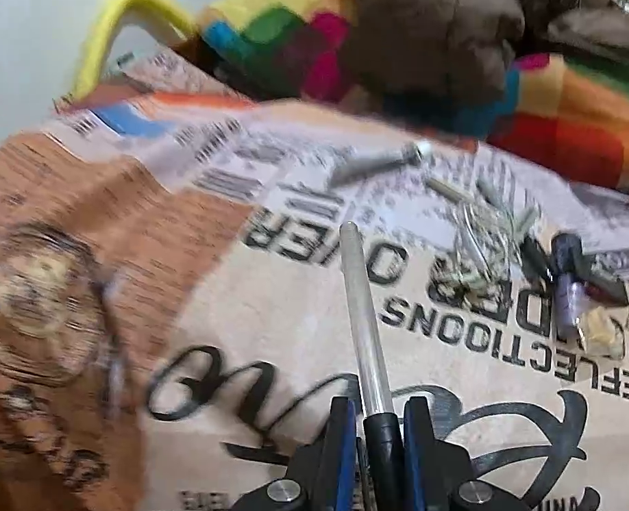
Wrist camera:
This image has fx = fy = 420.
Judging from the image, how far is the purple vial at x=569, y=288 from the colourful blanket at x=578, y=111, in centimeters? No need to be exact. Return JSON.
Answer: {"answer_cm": 30}
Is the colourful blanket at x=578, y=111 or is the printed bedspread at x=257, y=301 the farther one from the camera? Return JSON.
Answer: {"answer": "colourful blanket"}
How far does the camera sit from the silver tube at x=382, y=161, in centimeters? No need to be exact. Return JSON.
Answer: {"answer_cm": 37}
